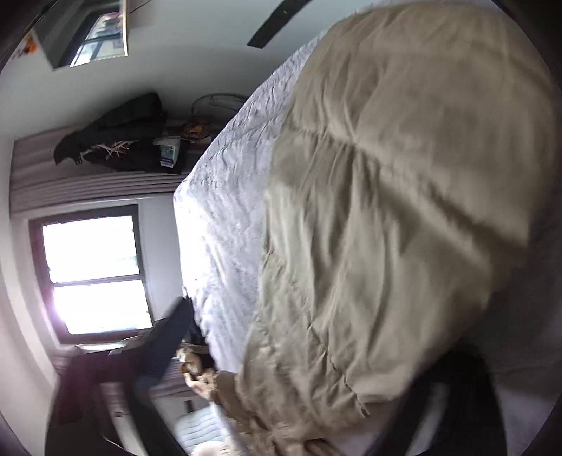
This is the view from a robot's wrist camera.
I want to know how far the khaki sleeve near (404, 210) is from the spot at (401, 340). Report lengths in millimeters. 72 mm
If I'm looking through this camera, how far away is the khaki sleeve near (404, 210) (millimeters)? 99 mm
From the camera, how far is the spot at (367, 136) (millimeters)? 113 mm
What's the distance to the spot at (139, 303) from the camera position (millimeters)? 1787 mm
